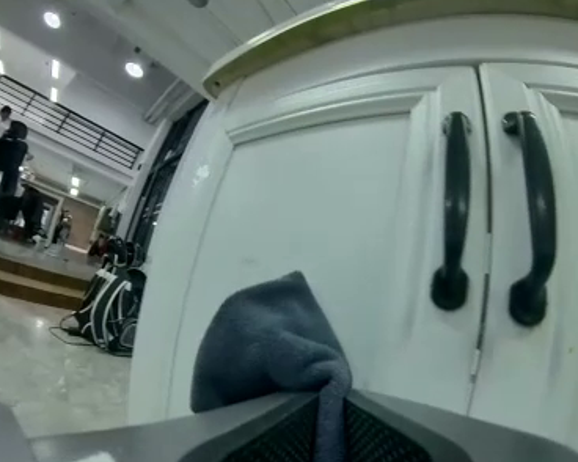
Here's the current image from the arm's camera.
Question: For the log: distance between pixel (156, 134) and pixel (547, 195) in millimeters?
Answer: ~7338 millimetres

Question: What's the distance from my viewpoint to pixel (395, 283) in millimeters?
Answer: ~113 millimetres

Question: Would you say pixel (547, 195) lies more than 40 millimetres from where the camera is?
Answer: Yes

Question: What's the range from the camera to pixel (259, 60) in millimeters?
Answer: ~305 millimetres

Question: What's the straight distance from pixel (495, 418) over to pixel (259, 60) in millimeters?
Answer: ~421 millimetres

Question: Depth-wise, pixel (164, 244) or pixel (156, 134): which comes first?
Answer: Pixel (164, 244)

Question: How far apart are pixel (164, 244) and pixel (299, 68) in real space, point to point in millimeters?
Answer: ~255 millimetres

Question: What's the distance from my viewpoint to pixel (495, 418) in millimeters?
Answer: ~57 millimetres

